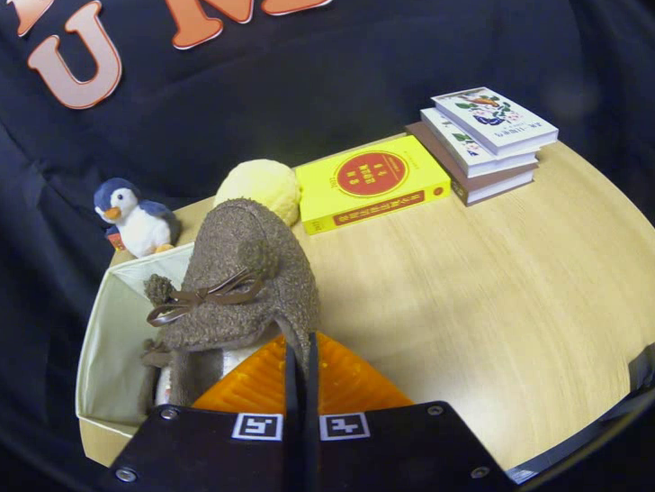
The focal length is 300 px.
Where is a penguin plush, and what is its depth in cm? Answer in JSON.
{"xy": [135, 218], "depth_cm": 55.4}
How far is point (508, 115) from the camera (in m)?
0.449
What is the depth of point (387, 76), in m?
0.616
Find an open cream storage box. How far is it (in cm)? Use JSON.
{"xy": [111, 331], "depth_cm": 30.8}
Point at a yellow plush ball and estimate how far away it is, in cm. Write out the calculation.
Location: (259, 186)
Opposite edges: (223, 180), (300, 197)
Span in the image = sqrt((300 - 223)^2 + (197 - 180)^2) = 79 px
Physical span: about 14.2 cm
Depth = focal length * physical span / span in the image = 300 * 14.2 / 79 = 53.9 cm
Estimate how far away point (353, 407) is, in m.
0.077
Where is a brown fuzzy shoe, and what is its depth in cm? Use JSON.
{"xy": [250, 277], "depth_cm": 15.1}
